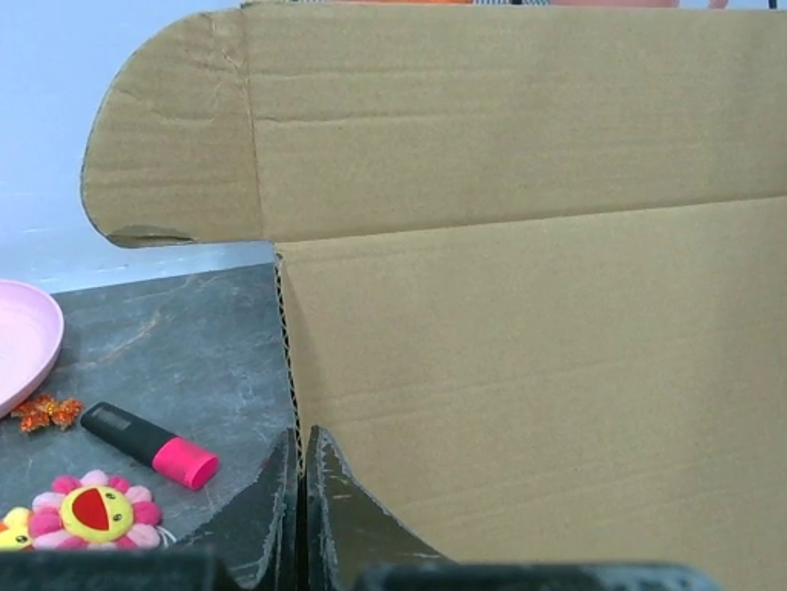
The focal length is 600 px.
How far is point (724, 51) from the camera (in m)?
0.179
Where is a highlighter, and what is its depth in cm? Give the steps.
Position in the image: (149, 444)
Edges: (140, 460), (157, 426)
Size in the image = √((157 − 140)² + (460 − 426)²) = 38 px
Physical size ≈ 2.4 cm
Depth = focal length × physical size ÷ size in the image = 600 × 2.4 ÷ 38 = 37.9 cm
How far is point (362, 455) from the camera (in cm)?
16.9
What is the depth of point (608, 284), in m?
0.186
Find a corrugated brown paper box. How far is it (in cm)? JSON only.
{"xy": [525, 211], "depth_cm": 17.6}
